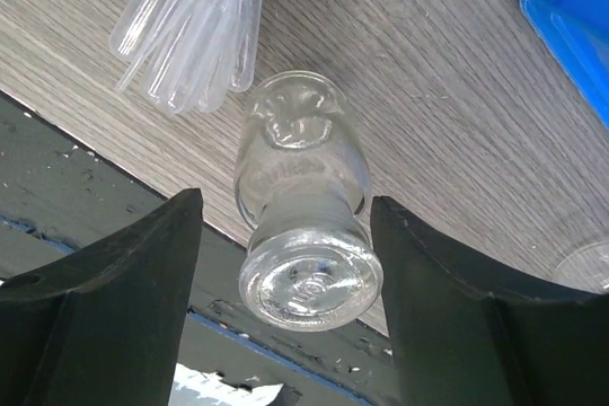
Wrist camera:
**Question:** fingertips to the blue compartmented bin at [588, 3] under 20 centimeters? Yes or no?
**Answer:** Yes

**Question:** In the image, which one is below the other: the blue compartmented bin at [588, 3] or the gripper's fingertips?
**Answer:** The gripper's fingertips

